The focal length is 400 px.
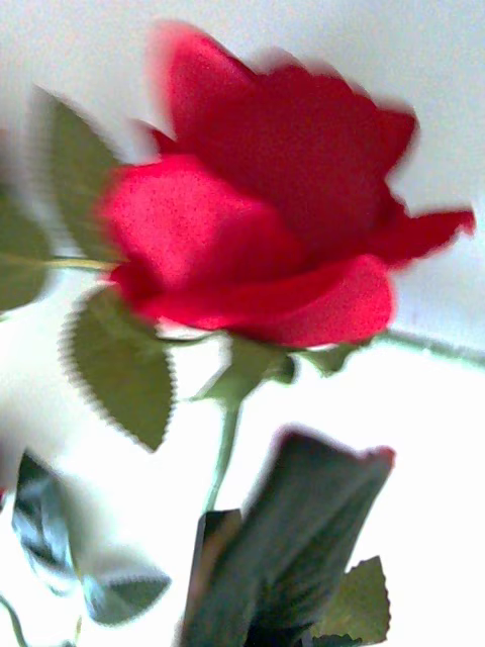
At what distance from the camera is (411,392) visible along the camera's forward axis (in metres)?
0.16

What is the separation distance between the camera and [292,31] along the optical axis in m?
0.13

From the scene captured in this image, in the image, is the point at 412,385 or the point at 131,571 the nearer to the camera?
the point at 412,385

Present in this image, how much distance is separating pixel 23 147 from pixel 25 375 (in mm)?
106

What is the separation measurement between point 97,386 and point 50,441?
0.12 meters

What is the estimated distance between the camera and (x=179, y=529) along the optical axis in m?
0.21

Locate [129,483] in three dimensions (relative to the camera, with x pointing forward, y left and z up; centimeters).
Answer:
(20.7, 5.6, -8.3)

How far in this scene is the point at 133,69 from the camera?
0.460 feet

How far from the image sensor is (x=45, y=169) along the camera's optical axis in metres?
0.16

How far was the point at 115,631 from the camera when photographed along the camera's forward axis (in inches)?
9.98

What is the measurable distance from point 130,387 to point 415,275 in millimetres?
106

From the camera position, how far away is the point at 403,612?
198mm

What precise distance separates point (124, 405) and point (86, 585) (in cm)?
19.9

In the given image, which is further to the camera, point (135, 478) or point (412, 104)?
point (135, 478)

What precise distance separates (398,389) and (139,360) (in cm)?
10.3

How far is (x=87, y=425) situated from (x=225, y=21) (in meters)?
0.18

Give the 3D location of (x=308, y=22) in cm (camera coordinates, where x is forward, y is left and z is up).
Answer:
(12.5, -2.3, 9.6)

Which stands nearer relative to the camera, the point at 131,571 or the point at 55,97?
the point at 55,97

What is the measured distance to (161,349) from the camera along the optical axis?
0.414 feet

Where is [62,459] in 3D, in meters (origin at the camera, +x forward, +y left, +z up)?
(0.212, 0.094, -0.072)

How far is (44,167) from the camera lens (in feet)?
0.51
